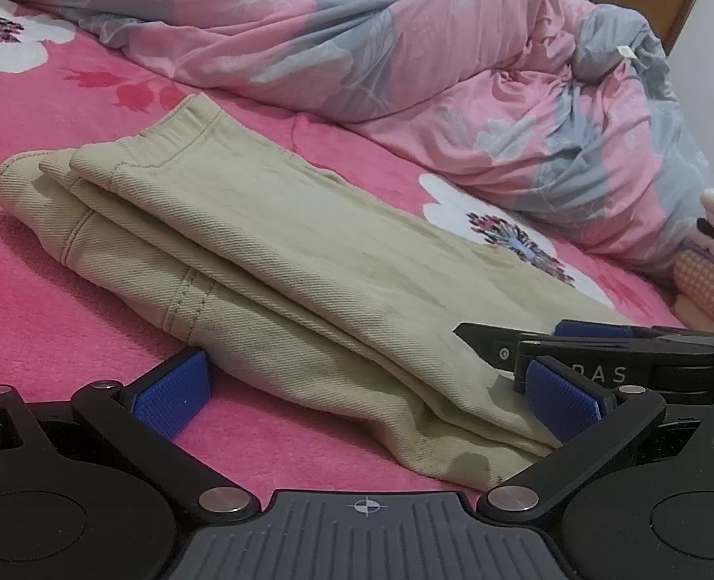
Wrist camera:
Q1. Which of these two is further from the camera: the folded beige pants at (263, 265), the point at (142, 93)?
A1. The point at (142, 93).

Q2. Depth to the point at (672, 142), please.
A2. 28 inches.

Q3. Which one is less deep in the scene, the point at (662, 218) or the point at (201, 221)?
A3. The point at (201, 221).

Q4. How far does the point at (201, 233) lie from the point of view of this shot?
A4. 6 inches.

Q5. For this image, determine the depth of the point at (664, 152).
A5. 27 inches.

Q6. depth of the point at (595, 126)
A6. 23 inches.

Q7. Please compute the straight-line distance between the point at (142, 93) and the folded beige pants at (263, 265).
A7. 12 inches.

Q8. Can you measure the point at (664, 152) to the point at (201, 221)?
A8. 31 inches.

